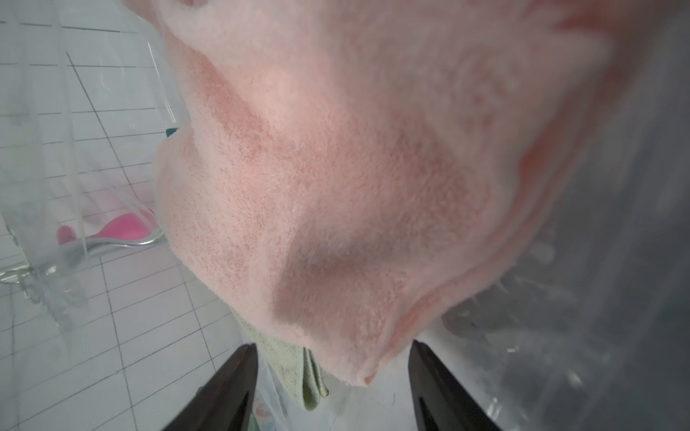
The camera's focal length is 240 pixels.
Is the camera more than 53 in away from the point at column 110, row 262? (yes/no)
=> No.
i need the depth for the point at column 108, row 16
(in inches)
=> Maybe 14.1 in.
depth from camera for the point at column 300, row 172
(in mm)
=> Its depth is about 91 mm.
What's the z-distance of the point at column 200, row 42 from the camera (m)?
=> Approximately 0.085 m.
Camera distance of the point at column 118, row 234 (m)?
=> 0.592 m, roughly.
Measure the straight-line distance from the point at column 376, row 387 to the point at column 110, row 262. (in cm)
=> About 78.2 cm apart.
